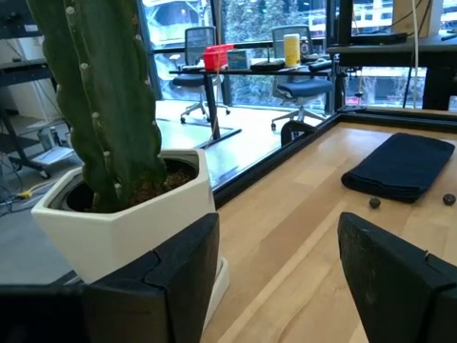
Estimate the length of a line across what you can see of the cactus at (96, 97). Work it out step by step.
Real size ≈ 6.4 cm
Edges: (61, 108), (149, 83)
Size in pixels = √((149 - 61)² + (108 - 83)²) = 91 px
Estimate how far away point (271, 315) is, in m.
0.288
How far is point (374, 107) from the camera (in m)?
0.836
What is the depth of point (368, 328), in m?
0.084
